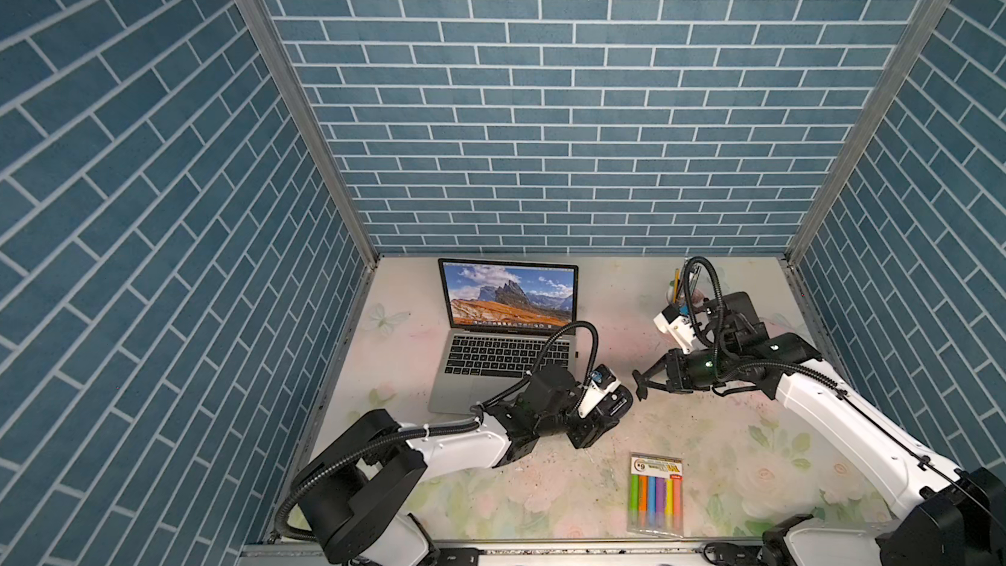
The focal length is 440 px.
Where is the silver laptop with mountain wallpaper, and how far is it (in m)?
(498, 319), 1.036 m
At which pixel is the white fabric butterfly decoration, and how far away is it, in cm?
(376, 310), 111.5 cm
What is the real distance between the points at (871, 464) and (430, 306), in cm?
94.8
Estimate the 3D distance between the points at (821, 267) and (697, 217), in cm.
34.8
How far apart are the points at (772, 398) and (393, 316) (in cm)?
87.9
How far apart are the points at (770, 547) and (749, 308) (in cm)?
37.0
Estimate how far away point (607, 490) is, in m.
0.846
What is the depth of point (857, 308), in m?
1.022
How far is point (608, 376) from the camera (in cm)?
74.0
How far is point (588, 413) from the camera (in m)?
0.757
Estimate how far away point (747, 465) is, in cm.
87.2
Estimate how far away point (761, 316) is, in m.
1.103
